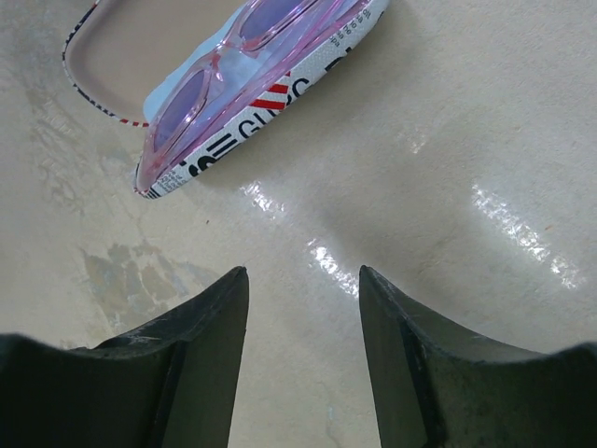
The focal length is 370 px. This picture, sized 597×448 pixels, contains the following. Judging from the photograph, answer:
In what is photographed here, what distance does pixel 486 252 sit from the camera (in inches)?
7.15

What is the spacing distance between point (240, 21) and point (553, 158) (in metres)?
0.16

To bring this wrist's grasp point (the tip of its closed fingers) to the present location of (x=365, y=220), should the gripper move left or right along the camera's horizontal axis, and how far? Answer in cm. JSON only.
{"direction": "right", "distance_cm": 3.3}

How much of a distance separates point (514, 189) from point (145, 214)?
8.64 inches

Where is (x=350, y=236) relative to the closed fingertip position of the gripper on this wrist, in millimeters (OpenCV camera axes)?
(26, -14, 54)

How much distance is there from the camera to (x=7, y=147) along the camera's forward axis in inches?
10.98

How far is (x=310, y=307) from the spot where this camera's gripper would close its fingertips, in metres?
0.07

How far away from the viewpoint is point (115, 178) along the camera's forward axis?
9.83 inches

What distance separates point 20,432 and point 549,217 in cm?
19.7

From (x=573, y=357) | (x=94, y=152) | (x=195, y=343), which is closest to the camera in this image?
(x=573, y=357)

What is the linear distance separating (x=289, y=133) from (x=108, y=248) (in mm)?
160

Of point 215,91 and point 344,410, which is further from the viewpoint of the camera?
point 344,410

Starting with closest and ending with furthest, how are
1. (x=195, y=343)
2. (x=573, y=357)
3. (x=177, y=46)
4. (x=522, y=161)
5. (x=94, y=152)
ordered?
(x=573, y=357) → (x=195, y=343) → (x=522, y=161) → (x=177, y=46) → (x=94, y=152)

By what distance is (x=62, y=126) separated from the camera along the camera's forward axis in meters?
0.26

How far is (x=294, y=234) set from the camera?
21.4 centimetres

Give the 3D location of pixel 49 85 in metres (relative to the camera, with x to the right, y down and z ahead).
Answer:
(-0.180, -0.102, 0.255)

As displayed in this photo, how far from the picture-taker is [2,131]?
0.911ft

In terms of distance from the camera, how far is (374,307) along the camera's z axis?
0.364 ft

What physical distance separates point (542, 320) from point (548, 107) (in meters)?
0.10

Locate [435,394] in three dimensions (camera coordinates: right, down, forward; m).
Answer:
(0.022, 0.028, 0.061)

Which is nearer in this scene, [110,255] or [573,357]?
[573,357]

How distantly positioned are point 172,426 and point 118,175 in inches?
8.69

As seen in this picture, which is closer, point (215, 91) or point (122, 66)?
point (215, 91)

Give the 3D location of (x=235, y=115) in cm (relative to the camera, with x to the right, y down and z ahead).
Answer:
(-3.0, -5.0, 15.9)

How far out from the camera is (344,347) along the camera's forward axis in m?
0.21

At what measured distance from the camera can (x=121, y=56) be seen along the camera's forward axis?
198 mm

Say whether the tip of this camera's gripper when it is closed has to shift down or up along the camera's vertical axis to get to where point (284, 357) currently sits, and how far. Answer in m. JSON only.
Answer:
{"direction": "down", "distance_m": 0.062}
